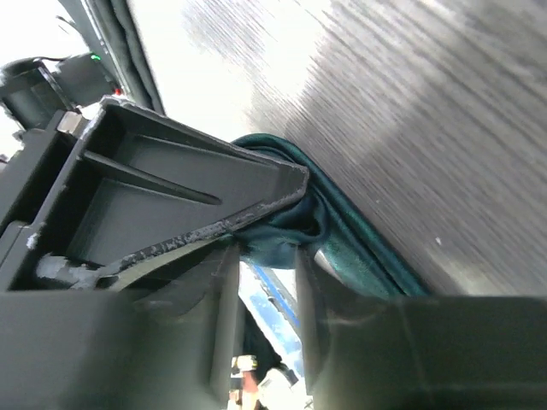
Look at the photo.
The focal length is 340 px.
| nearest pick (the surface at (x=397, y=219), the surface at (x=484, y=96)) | the surface at (x=484, y=96) |
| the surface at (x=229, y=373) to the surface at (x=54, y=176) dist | 9cm |
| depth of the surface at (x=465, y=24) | 6cm |
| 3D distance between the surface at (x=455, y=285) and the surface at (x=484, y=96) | 6cm |
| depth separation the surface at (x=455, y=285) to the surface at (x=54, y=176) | 2cm |
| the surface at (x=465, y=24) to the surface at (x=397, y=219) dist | 6cm |
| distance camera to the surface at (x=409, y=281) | 12cm |
